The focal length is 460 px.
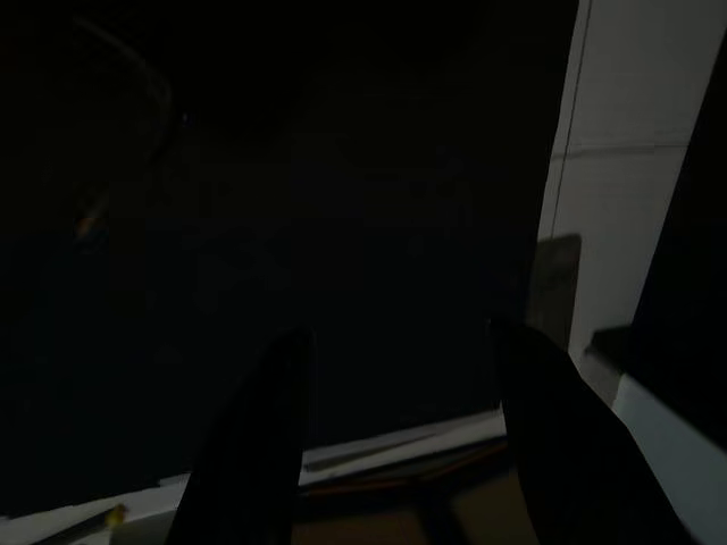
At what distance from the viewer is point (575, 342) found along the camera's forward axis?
41.25 inches
